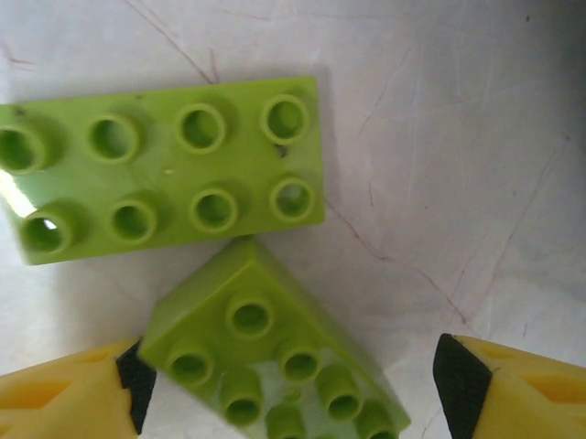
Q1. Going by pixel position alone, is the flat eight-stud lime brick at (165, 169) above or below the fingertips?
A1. above

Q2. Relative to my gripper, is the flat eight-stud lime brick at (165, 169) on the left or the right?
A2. left

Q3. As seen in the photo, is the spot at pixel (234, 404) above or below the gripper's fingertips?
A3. below

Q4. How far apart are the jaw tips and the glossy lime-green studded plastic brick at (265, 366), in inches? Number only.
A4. 0.6

